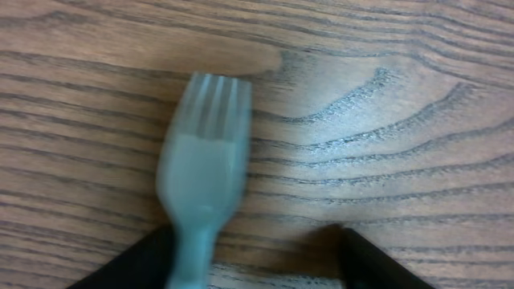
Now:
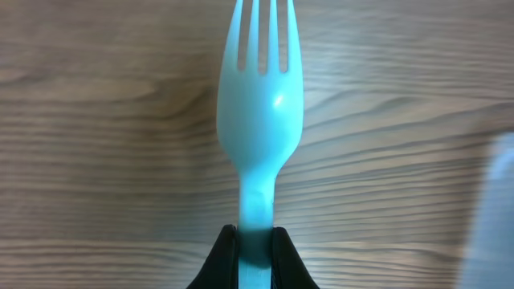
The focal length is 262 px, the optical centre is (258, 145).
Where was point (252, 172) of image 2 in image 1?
moved
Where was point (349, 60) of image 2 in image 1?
out of view
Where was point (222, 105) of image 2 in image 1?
moved
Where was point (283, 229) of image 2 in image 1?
on the gripper
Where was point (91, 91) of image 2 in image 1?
[163, 54]
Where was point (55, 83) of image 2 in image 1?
[101, 34]
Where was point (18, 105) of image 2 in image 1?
[30, 65]
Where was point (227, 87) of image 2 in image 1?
moved
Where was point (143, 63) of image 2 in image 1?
[265, 16]
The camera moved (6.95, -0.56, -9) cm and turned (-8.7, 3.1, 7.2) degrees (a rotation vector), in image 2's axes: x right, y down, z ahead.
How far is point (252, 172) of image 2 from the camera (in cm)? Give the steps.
Same point in image 1: it moved, so can't triangulate
Depth by eye: about 8.9 cm
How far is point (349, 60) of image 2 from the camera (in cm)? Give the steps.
Same point in image 1: out of view, so can't triangulate
Depth by eye: about 18.5 cm
